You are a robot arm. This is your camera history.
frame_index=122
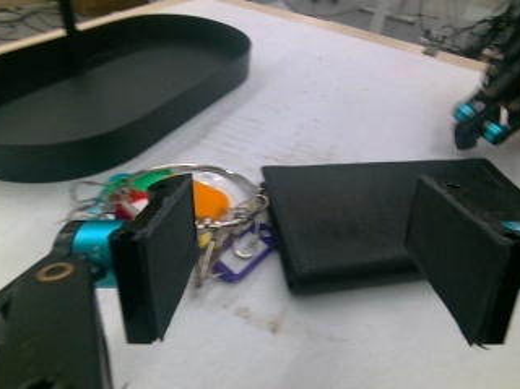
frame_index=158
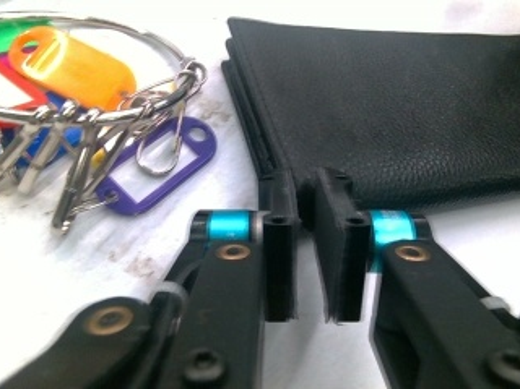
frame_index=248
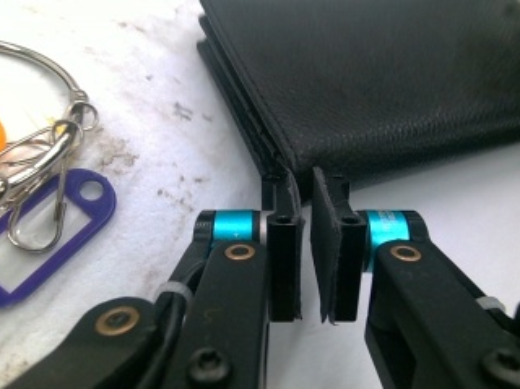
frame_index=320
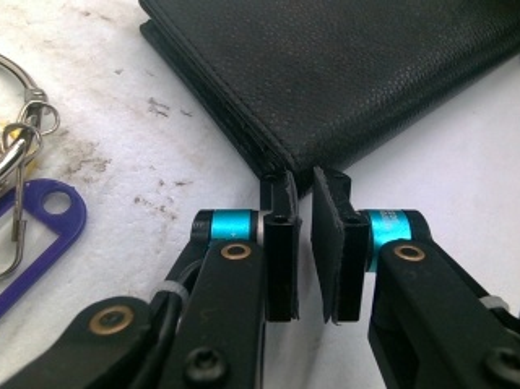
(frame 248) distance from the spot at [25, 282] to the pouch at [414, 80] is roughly 147 mm
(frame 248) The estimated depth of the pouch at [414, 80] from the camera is 133 mm.
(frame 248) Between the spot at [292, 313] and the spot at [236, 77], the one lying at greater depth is the spot at [236, 77].
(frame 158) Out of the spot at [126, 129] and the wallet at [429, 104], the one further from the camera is the wallet at [429, 104].
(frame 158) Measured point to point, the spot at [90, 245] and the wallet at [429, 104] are 140 mm apart.
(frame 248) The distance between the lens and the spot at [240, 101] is 117 mm.
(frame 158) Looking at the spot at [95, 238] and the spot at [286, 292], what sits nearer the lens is the spot at [286, 292].
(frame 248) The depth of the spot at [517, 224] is 145 mm.
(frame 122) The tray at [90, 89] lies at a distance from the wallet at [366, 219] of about 275 mm.
